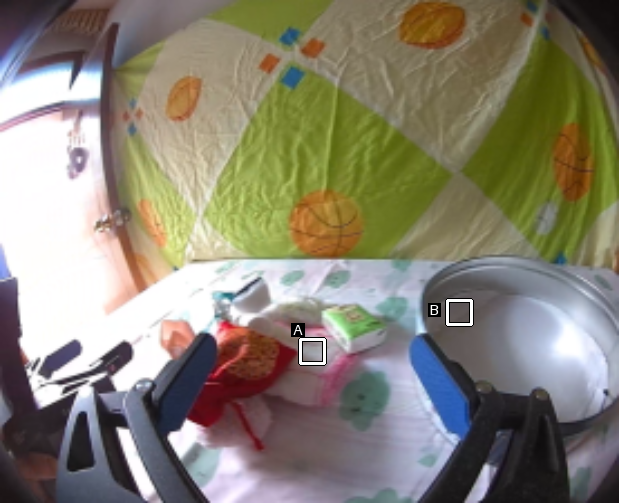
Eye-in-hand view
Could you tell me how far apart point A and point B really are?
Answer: Straight line: 19.1 cm.
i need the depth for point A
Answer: It's about 23.0 cm away.
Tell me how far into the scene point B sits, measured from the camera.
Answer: Approximately 25.7 cm.
